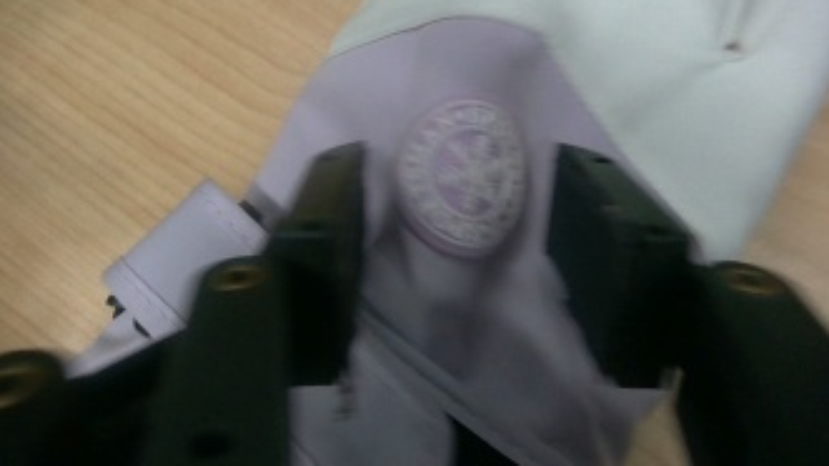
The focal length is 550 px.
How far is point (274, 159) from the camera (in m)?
0.109
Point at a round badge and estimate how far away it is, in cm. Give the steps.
Position in the image: (459, 174)
Opposite edges: (460, 101), (460, 256)
Apparent size = 256 - 101 = 155 px
Actual size ~ 2.7 cm
Distance from the camera = focal length * actual size / apparent size = 550 * 2.7 / 155 = 9.6 cm
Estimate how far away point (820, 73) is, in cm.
11.5
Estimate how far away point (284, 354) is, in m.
0.055
